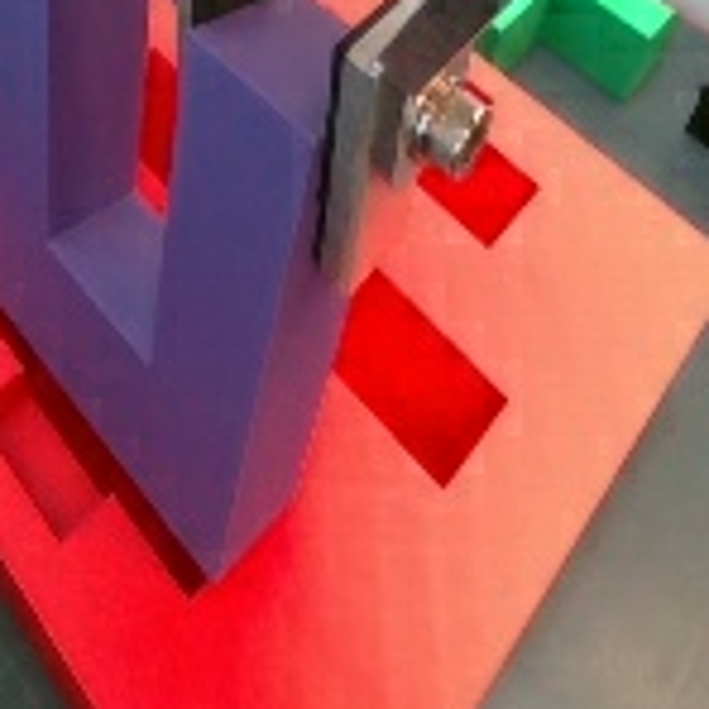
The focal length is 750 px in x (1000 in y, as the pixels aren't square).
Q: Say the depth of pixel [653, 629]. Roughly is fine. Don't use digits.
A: Two hundred seventy millimetres
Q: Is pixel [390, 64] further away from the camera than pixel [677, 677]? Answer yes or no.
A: No
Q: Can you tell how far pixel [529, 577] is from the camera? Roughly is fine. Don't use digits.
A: Two hundred ten millimetres
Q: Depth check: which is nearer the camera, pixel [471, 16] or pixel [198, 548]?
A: Pixel [471, 16]
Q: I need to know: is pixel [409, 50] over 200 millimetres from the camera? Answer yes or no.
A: No
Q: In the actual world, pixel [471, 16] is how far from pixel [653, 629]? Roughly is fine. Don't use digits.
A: Two hundred four millimetres
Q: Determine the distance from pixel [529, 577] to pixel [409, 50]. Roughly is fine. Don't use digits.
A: One hundred twenty-eight millimetres
